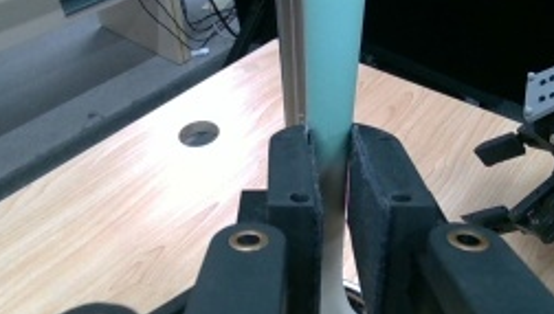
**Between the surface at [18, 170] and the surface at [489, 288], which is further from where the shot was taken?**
surface at [18, 170]

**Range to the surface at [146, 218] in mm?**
485

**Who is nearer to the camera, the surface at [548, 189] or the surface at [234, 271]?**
surface at [234, 271]

